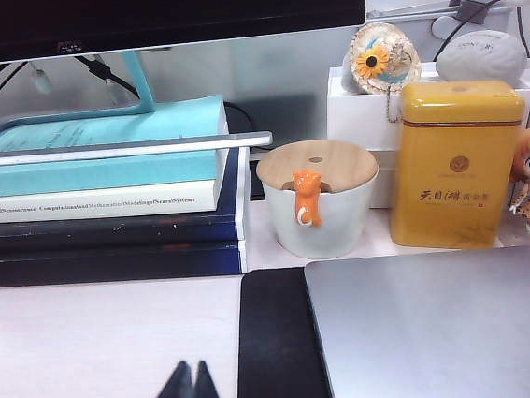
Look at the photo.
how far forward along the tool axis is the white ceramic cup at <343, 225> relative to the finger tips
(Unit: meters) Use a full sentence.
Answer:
The white ceramic cup at <343, 225> lies ahead of the gripper tips, along the gripper axis, by 0.234 m.
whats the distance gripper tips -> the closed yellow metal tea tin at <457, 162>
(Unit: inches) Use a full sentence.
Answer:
The gap between the jaw tips and the closed yellow metal tea tin at <457, 162> is about 12.3 in.
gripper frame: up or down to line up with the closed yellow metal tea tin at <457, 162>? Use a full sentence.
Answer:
For pointing at the closed yellow metal tea tin at <457, 162>, the required vertical shift in the gripper frame is down.
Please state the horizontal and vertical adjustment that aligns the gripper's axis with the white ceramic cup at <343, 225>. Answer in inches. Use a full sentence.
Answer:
To center the white ceramic cup at <343, 225> on the tool axis, the gripper moves 3.7 in right and 4.7 in down.
